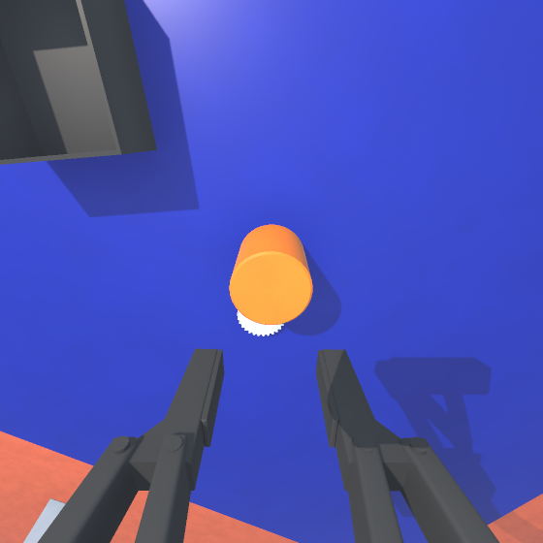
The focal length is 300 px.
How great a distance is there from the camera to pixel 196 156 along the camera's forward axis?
21.9cm

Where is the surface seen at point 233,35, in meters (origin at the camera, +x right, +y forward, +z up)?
(-0.024, 0.189, 0.149)

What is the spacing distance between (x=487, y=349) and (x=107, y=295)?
1.183 feet

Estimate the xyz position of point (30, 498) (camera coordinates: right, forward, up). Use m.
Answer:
(-1.147, 1.425, -1.082)

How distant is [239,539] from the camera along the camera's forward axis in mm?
1557

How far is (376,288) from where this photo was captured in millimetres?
263

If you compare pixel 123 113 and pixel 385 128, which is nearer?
pixel 123 113

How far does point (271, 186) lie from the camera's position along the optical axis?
22.8cm

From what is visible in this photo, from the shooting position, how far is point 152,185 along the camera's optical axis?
0.228 metres

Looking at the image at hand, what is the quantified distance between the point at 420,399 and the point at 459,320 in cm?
10.1

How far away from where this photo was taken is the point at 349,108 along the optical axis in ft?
0.674

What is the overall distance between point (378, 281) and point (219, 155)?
0.545 ft

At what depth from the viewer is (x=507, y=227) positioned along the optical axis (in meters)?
0.239

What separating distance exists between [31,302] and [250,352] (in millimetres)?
205

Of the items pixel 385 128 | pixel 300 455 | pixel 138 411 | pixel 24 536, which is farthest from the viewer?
pixel 24 536

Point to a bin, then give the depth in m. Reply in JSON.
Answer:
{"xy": [66, 82], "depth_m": 0.198}

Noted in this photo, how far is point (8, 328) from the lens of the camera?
0.932 feet

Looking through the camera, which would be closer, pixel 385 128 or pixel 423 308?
pixel 385 128

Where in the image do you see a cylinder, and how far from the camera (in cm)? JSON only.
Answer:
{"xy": [271, 276], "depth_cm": 18.9}
